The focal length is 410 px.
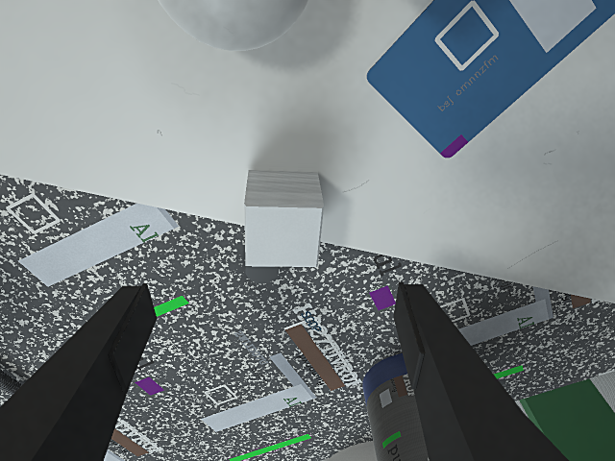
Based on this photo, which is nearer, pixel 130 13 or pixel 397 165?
pixel 130 13

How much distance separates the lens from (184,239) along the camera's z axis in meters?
0.196

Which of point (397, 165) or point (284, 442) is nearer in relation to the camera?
point (397, 165)

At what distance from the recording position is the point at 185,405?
27.0 cm

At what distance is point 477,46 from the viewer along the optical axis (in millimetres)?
154

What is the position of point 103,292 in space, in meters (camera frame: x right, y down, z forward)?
(-0.105, 0.032, 0.211)

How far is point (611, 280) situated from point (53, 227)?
29.2 cm

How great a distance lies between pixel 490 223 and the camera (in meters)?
0.202

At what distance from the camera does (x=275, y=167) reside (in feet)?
0.582

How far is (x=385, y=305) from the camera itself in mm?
229

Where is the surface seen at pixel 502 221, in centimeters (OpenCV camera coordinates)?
(9.6, -0.4, 20.1)

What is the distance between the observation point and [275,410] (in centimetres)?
27.9

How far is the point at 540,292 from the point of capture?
9.11 inches

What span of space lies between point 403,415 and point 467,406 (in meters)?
0.149

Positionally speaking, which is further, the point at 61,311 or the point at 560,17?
the point at 61,311

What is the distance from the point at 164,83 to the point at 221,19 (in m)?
0.059

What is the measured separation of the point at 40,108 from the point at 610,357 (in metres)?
0.348
